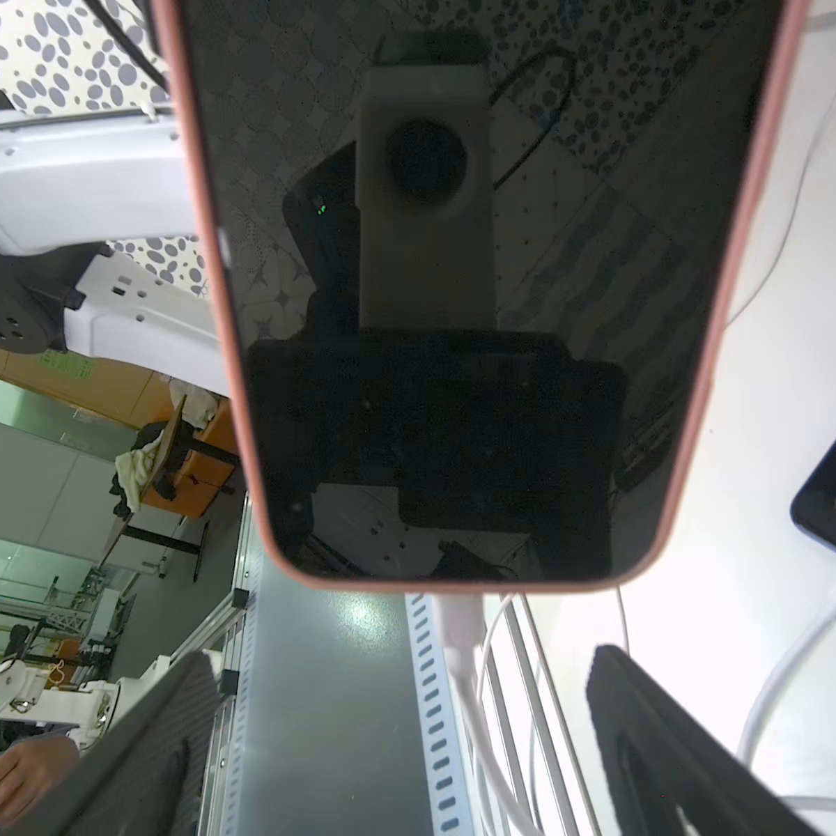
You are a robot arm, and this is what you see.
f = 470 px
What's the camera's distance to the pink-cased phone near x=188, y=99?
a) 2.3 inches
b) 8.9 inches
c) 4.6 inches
a) 2.3 inches
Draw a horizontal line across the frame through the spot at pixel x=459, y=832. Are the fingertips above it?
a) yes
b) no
a) yes
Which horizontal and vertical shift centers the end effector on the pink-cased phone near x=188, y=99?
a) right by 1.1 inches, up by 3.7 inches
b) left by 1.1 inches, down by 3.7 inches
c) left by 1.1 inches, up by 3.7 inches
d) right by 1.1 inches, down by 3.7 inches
c) left by 1.1 inches, up by 3.7 inches
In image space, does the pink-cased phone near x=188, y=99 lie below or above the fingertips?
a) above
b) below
a) above
